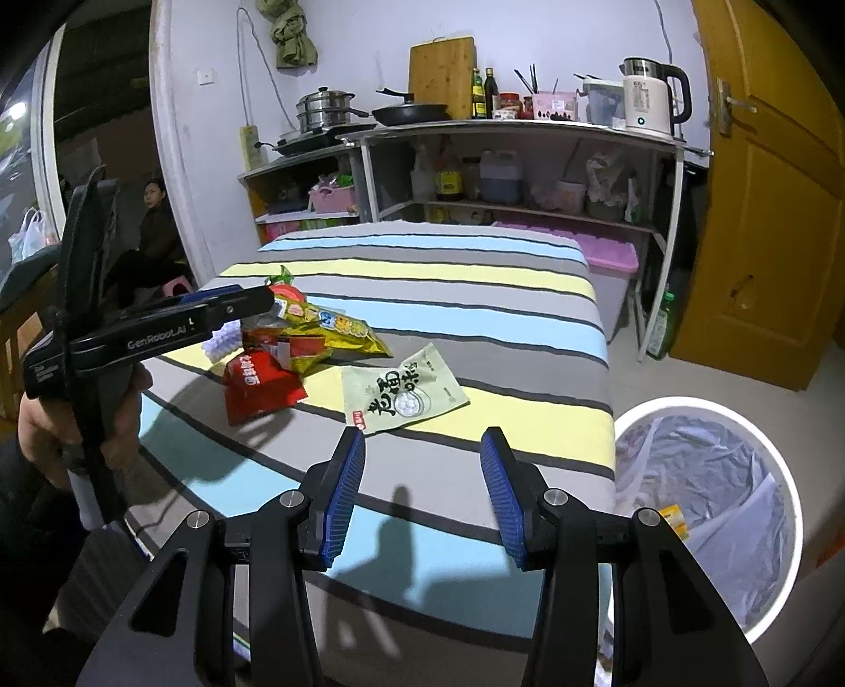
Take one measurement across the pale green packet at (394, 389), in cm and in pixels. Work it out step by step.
Actual size: about 7.8 cm
Edges: (344, 404), (452, 374)
Apparent size = sqrt((452 - 344)^2 + (404 - 374)^2) = 112 px
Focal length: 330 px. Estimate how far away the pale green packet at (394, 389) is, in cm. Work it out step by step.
Distance from the camera = focal length * actual size / apparent size = 330 * 7.8 / 112 = 23.0 cm
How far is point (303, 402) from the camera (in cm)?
22.8
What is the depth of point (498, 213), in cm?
118.5
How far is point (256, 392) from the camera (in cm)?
22.2
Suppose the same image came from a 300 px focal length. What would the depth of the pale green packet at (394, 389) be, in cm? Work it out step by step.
Distance from the camera = focal length * actual size / apparent size = 300 * 7.8 / 112 = 20.9 cm
